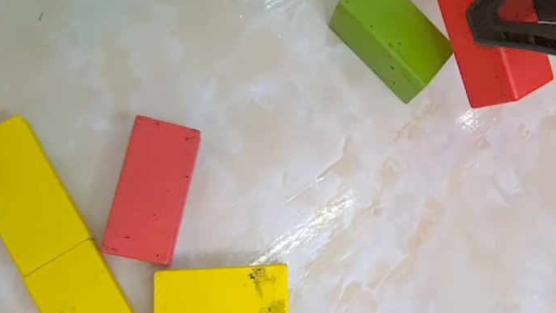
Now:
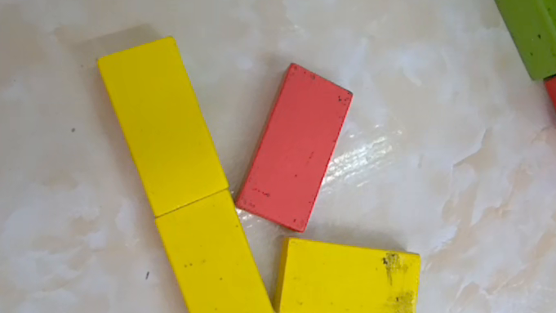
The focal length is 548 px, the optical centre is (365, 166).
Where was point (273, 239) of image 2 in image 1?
[146, 276]
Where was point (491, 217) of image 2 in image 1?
[363, 217]
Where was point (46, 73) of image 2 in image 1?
out of view
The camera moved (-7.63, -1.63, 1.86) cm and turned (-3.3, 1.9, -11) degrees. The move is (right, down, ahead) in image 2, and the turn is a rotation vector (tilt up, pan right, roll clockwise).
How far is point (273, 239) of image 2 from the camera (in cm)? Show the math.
Same point in image 1: (146, 276)
Lens distortion: small, but non-square pixels can throw off triangulation
Depth by eye ≈ 23.4 cm
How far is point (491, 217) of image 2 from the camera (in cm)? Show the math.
Same point in image 1: (363, 217)
Lens distortion: small
Corrected for the turn = (363, 217) rotated by (3.3, -1.9, 11) degrees = (338, 182)
Disparity in x = 338 - 491 = -153 px
Pixels from centre = 338 - 365 = -27 px
Depth = (focal length · move right - pixels from centre · move ahead) / disparity = (548 · (-7.63) - (-27) · 1.86) / (-153) = (-4181.24 - (-50.22)) / (-153) = -4131.02 / (-153) = 27.0 cm
